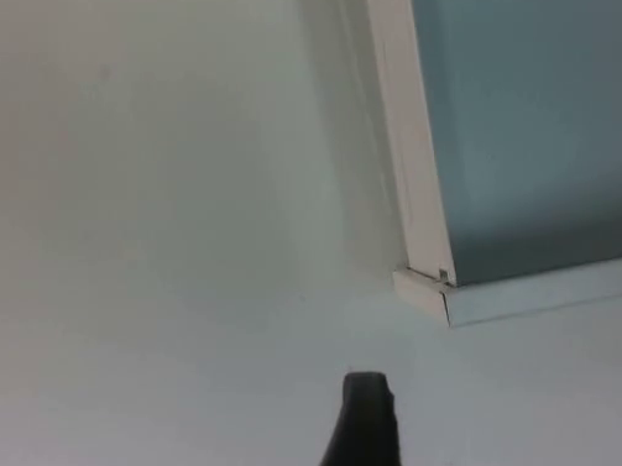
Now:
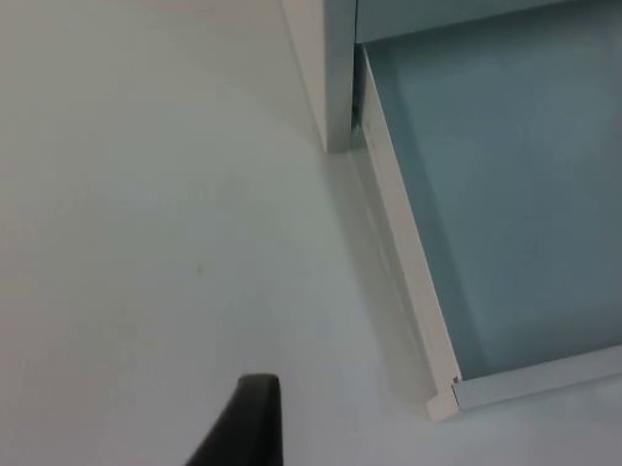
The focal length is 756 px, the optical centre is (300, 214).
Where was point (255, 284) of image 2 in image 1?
[187, 110]
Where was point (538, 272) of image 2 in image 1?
[554, 122]
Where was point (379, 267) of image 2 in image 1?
[351, 98]
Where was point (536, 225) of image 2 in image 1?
[562, 58]
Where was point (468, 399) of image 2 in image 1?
[460, 313]
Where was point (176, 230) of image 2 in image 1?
[78, 22]
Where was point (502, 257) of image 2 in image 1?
[513, 99]
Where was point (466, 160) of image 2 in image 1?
out of view
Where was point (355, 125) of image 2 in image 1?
out of view
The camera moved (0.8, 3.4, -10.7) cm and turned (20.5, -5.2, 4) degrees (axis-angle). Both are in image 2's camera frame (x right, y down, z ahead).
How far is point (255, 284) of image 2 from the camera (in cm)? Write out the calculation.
Same point in image 1: (187, 110)
Lens distortion: small
Without the rotation = (187, 110) rotated by (-20.5, 5.2, -4) degrees = (258, 389)
Shift in y = 389 - 284 = 105 px
Pixels from centre = 389 - 214 = 175 px
Depth = (focal length · move down - pixels from centre · move ahead) / shift = (756 · 3.4 - 175 · (-10.7)) / 105 = (2570.4 - (-1872.5)) / 105 = 4442.9 / 105 = 42.3 cm
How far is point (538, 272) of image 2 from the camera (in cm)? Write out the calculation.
Same point in image 1: (554, 122)
Lens distortion: small
Without the rotation = (554, 122) rotated by (-20.5, 5.2, -4) degrees = (641, 377)
Shift in y = 377 - 272 = 105 px
Pixels from centre = 377 - 214 = 163 px
Depth = (focal length · move down - pixels from centre · move ahead) / shift = (756 · 3.4 - 163 · (-10.7)) / 105 = (2570.4 - (-1744.1)) / 105 = 4314.5 / 105 = 41.1 cm
